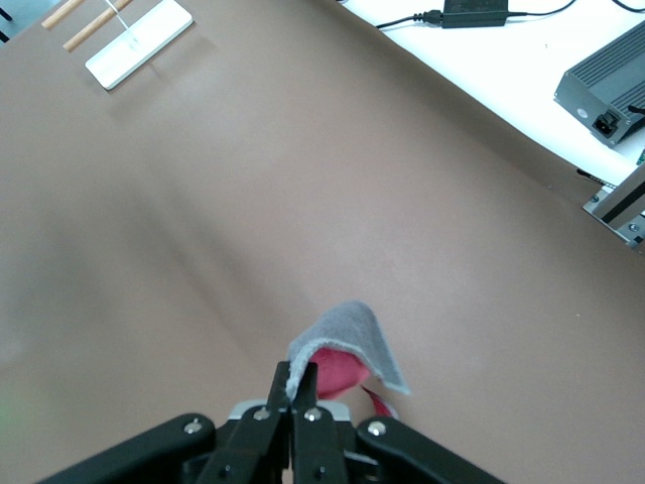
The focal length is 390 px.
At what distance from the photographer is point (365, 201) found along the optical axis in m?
0.614

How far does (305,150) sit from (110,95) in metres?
0.470

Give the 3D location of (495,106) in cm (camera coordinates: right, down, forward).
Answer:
(27.6, -22.3, 62.9)

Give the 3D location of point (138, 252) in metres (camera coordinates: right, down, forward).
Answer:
(-0.319, 0.015, 0.664)

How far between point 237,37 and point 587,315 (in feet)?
2.595

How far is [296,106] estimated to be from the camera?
2.316 ft

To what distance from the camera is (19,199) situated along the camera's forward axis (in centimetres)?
76.3

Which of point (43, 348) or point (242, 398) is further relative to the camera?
point (43, 348)

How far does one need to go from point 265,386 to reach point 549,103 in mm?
613

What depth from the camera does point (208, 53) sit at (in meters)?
0.799

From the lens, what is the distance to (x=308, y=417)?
0.379 feet

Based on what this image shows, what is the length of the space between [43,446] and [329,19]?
0.879m

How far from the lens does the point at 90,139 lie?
2.561 ft

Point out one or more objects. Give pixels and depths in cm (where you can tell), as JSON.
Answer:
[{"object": "towel", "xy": [348, 344], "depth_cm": 23.0}, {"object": "grey box", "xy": [609, 76], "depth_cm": 54.6}, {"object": "power brick", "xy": [484, 12]}]

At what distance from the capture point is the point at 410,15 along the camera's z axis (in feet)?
2.390

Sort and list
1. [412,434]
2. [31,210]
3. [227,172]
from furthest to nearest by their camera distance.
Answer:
[31,210] → [227,172] → [412,434]

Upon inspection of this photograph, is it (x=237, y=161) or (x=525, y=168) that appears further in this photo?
(x=237, y=161)

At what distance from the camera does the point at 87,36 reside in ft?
2.448
